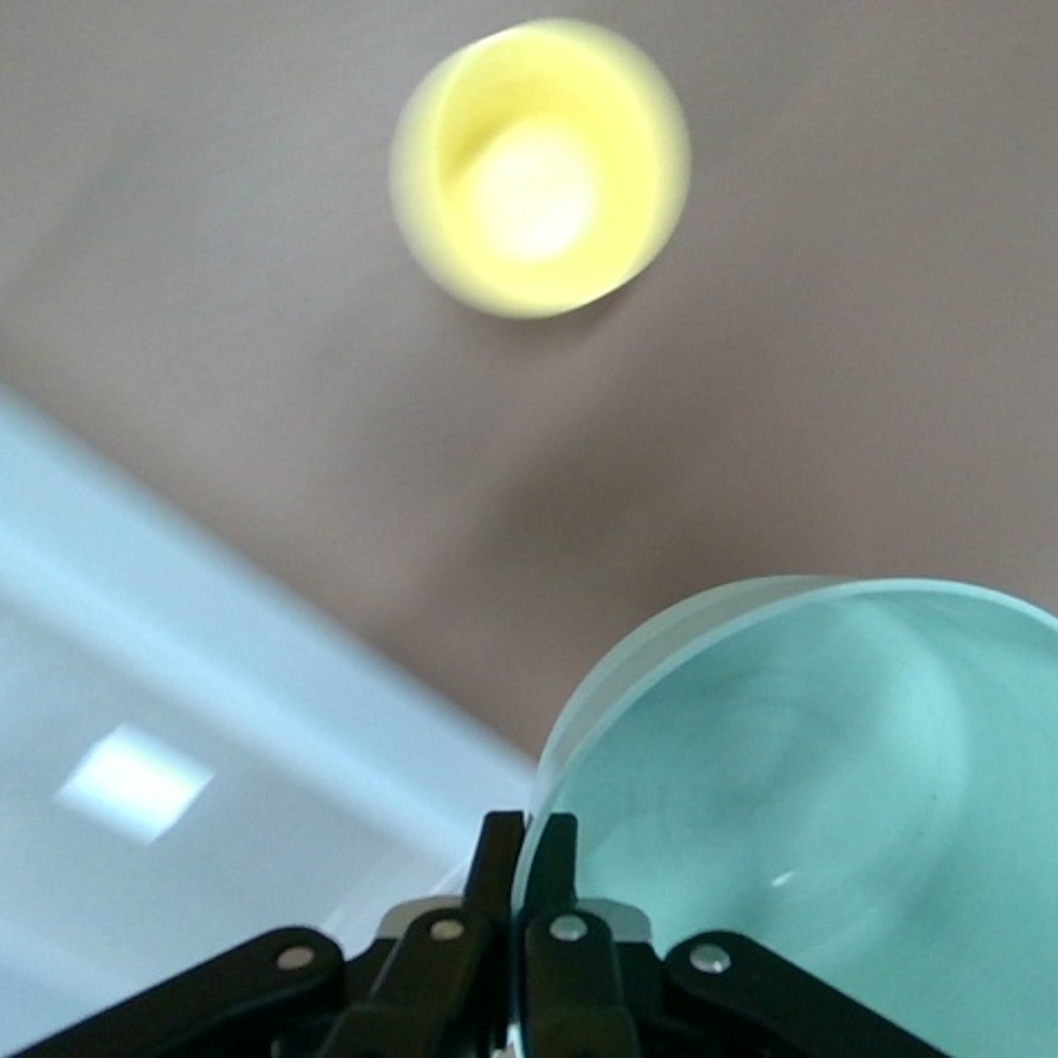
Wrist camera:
How wide is the yellow cup, so I know how far to open the claw in cm?
Answer: 11.1 cm
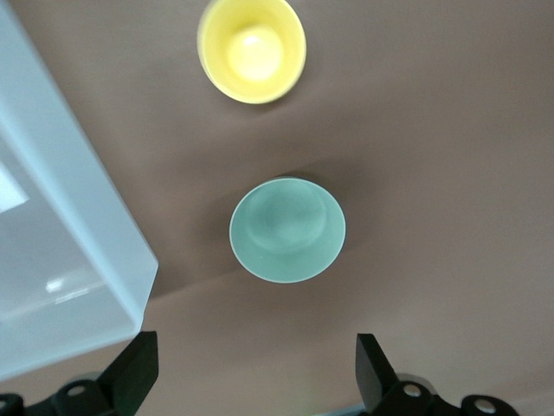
How wide is the pale green bowl, so I know how far to open the claw in cm?
Answer: 12.1 cm
